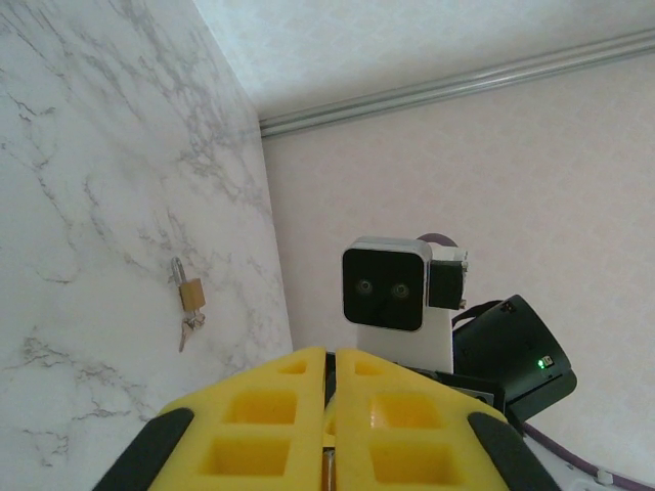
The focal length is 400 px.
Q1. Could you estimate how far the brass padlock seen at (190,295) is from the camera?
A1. Approx. 338 mm.

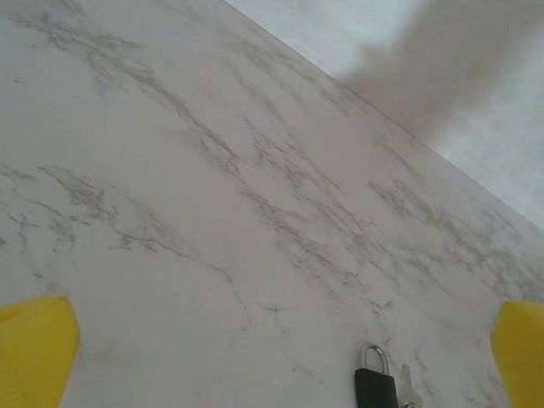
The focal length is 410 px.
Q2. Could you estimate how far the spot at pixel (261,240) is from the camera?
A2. Approx. 310 mm.

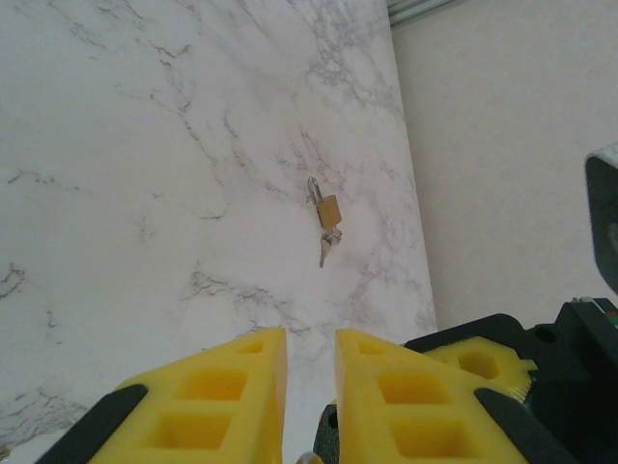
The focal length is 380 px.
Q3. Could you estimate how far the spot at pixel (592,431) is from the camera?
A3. Approx. 108 mm.

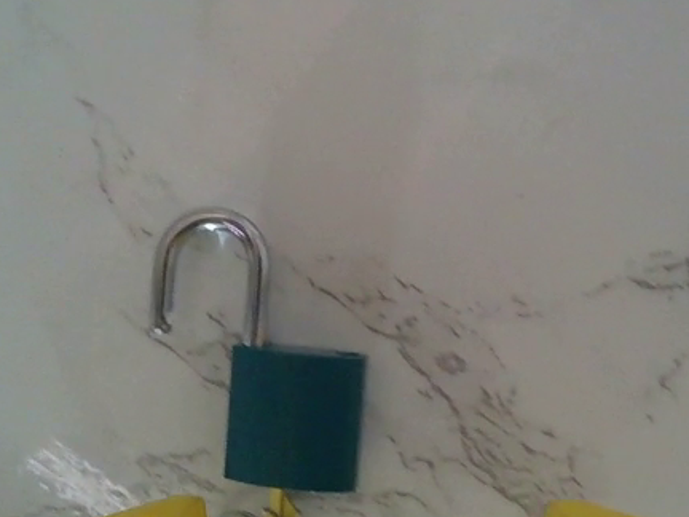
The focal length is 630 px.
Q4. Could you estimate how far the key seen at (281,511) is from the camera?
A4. Approx. 117 mm.

